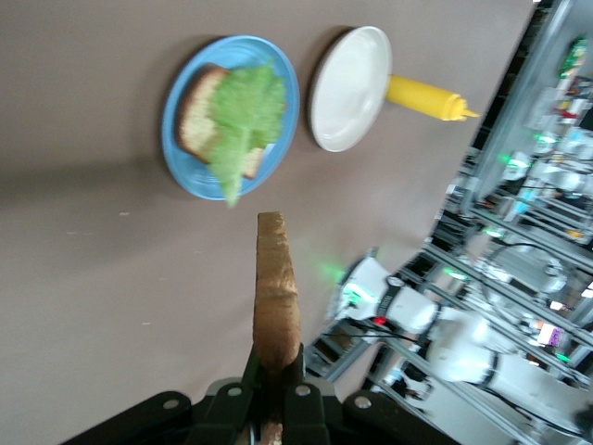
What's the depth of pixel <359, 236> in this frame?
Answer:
100.3 centimeters
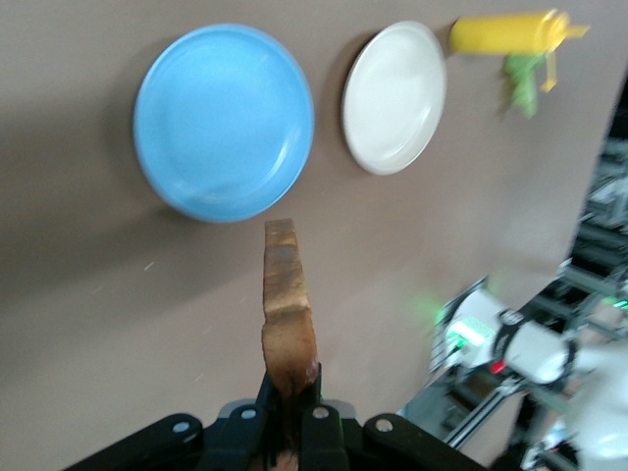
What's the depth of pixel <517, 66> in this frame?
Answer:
71.4 centimeters
